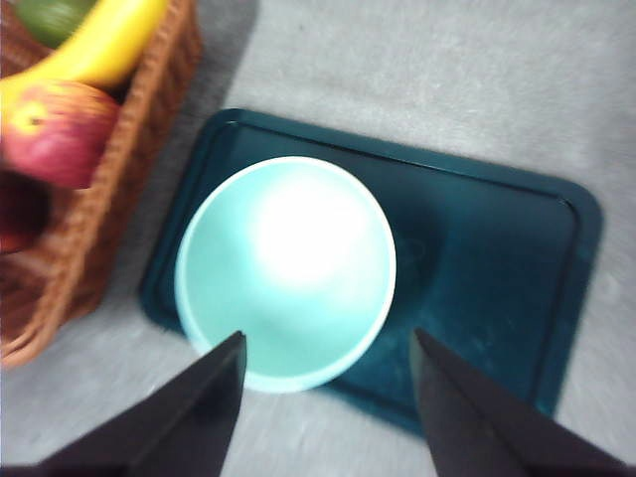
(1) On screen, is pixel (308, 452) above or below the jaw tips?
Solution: below
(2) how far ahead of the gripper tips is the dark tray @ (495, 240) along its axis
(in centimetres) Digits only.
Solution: 14
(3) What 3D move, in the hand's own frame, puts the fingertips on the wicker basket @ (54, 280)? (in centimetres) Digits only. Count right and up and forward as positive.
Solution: [-16, -5, 14]
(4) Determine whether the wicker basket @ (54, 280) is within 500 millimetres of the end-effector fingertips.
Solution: yes
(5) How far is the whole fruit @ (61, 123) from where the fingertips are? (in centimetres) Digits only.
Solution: 25
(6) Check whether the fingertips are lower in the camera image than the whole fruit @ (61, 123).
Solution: yes
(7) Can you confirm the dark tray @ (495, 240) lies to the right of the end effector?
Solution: yes
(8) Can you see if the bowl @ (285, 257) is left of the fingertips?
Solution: yes
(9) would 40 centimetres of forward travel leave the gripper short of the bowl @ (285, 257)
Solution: no
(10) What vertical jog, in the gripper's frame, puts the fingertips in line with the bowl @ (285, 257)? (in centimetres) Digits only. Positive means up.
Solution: -5
